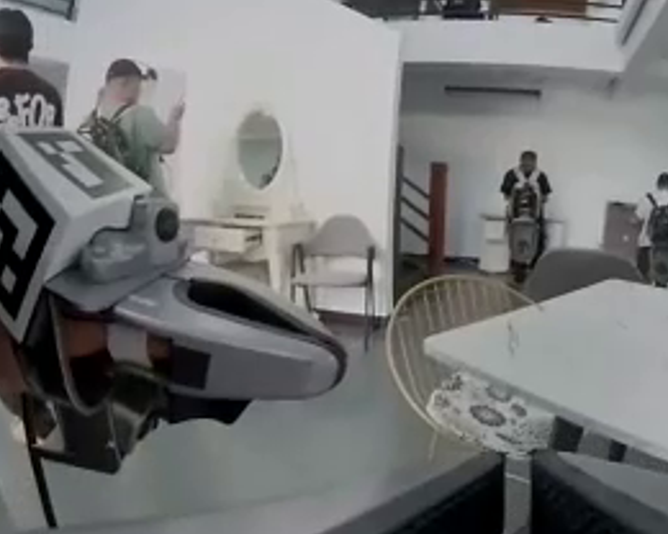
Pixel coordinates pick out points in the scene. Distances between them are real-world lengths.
(1) What's the distance between the spot at pixel (502, 224) and the spot at pixel (656, 275)? A rough figure will do. Spell it out.
Solution: Two hundred six centimetres.
(2) Are the camera and the spot at pixel (314, 445) less than 240 centimetres apart?
Solution: Yes.
(3) How far away does the spot at pixel (502, 224) sit from the point where this was shot? A rough figure will do. Spell it out.
Solution: Four hundred twenty-six centimetres.
(4) farther from camera: the spot at pixel (245, 486) than the spot at pixel (271, 386)?
Solution: Yes.
(5) How far away from the viewer does the spot at pixel (453, 44) sit? A rough figure will do. Spell it out.
Solution: Three hundred fifty centimetres.
(6) Which is further into the scene, the spot at pixel (258, 381) or the spot at pixel (656, 275)?
Solution: The spot at pixel (656, 275).
